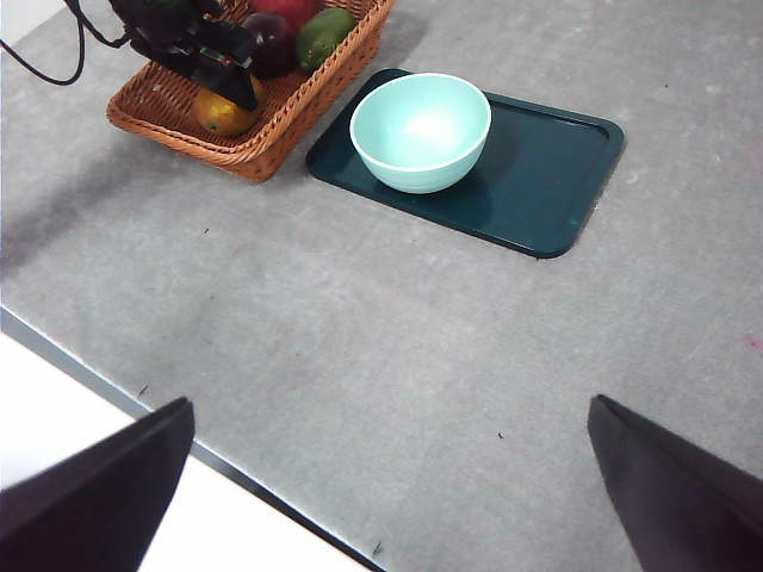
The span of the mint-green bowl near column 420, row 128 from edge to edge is 121 mm.
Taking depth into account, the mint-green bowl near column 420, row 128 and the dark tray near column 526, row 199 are 124 mm apart.
